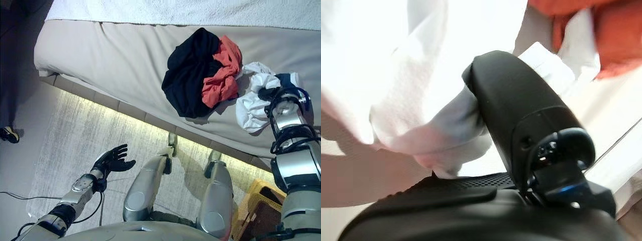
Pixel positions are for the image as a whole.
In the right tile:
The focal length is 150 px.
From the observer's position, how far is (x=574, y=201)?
5.2 centimetres

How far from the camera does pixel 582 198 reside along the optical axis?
52mm

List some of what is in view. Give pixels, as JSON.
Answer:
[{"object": "white cloth", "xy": [396, 75]}]
